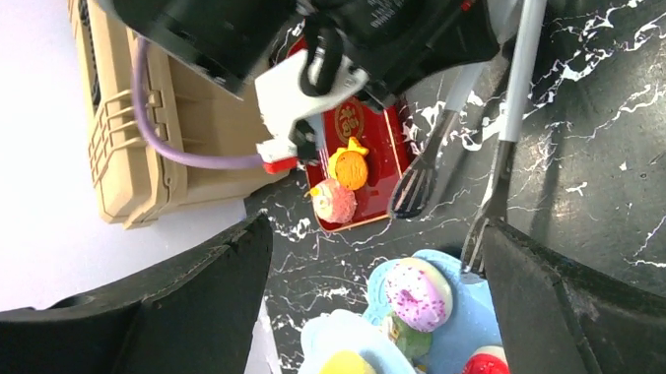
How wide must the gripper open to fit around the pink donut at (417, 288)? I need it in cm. 6.7 cm
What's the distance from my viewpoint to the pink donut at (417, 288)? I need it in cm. 37.7 cm
